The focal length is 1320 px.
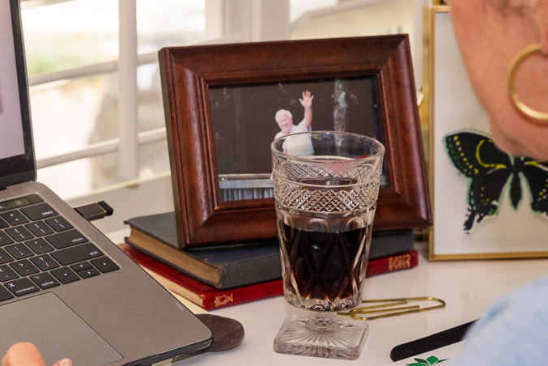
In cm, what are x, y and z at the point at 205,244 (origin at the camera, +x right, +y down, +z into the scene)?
(-7, 6, 125)

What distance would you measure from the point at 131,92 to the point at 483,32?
0.77m

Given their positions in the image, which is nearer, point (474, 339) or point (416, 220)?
point (474, 339)

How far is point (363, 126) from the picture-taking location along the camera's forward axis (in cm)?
132

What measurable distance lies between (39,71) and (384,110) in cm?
38

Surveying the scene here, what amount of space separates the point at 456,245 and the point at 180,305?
0.37 meters

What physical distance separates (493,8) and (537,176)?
68 cm

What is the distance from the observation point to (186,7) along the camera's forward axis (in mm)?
1593

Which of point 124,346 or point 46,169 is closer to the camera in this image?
point 124,346

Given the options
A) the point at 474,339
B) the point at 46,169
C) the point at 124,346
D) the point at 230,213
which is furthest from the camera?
the point at 46,169

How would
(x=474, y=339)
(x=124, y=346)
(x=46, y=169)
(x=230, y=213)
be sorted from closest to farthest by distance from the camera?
(x=474, y=339) → (x=124, y=346) → (x=230, y=213) → (x=46, y=169)

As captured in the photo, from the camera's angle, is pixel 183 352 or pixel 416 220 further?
pixel 416 220

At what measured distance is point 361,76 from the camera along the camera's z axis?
1.33 metres

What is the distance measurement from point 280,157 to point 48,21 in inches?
17.6

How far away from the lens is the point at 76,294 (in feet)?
3.62

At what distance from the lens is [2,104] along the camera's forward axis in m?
1.17

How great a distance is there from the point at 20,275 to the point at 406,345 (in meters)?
0.33

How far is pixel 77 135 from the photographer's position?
5.04 ft

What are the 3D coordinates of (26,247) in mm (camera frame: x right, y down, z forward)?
(-214, 56, 1134)

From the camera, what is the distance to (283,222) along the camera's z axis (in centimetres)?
117

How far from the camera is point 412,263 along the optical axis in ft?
4.43

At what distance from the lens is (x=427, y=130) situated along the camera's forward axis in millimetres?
1374

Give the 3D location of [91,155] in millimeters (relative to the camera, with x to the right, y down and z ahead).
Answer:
(-205, -30, 1471)
